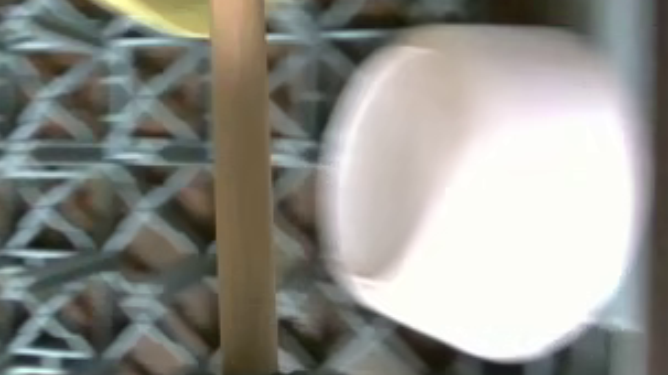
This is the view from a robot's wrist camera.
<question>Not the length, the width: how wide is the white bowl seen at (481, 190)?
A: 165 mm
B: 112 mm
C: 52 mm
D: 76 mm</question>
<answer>B: 112 mm</answer>
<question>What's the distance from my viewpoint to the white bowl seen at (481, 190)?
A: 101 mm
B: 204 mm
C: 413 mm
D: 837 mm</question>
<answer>B: 204 mm</answer>
